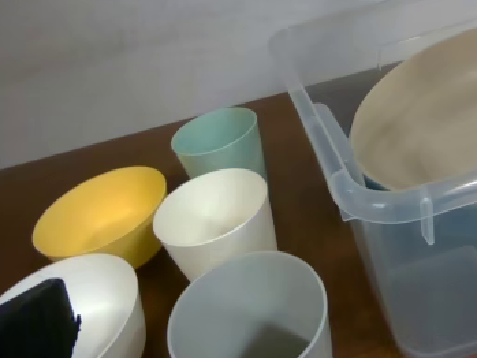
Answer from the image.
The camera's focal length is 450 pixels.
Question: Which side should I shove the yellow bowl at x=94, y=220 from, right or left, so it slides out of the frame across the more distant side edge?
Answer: left

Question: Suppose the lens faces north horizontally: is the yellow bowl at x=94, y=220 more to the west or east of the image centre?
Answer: west

